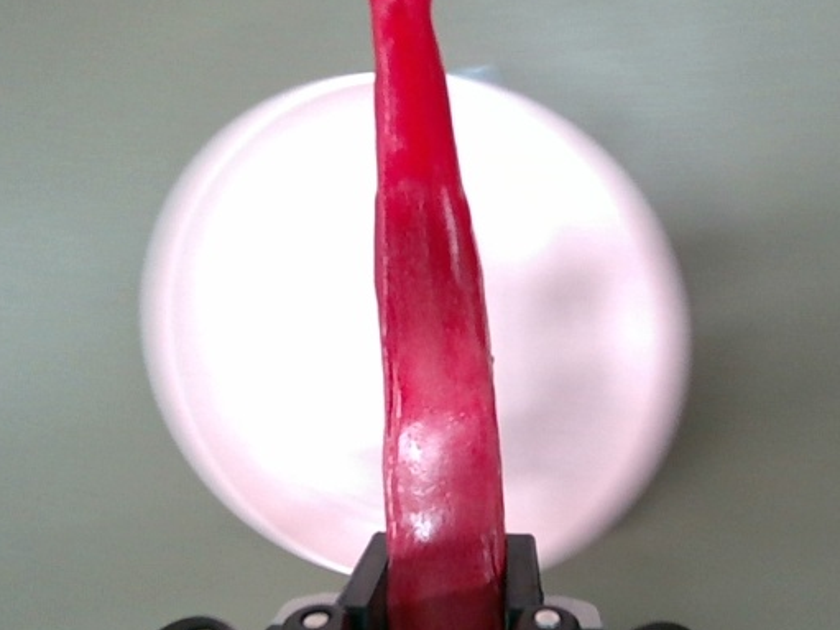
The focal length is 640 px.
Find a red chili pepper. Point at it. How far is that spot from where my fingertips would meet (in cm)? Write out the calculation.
Where the fingertips would meet: pixel (450, 570), depth ≈ 16.4 cm
Red chili pepper: pixel (446, 540), depth ≈ 12.5 cm
Ahead = object depth - fingertip depth = 12.5 - 16.4 = -3.9 cm
Right of the fingertips ≈ 0.2 cm
Down from the fingertips ≈ -2.1 cm
Total distance = √(ahead² + right² + down²) = √((-3.9)² + 0.2² + (-2.1)²) = 4.4 cm
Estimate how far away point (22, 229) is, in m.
0.27
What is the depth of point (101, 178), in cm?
25.9
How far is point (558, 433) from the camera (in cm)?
25.1
